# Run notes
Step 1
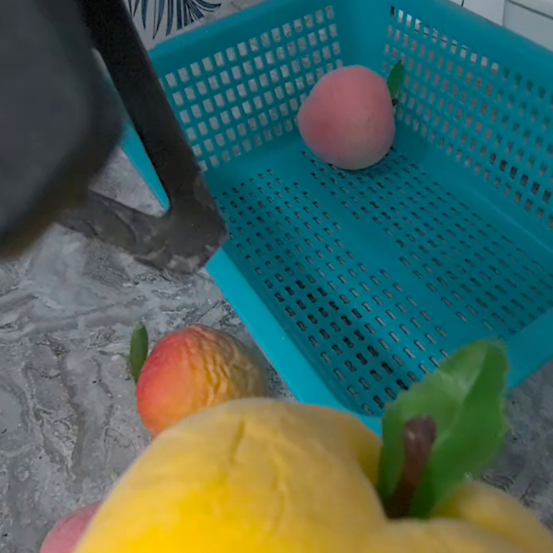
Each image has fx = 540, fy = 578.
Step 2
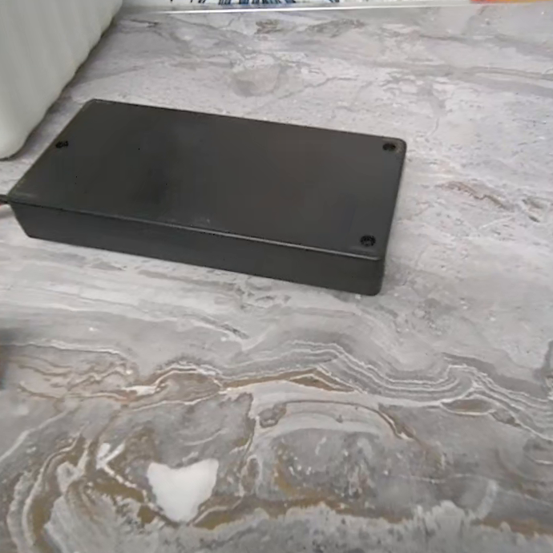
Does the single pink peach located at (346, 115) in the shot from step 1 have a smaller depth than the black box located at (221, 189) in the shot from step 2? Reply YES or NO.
NO
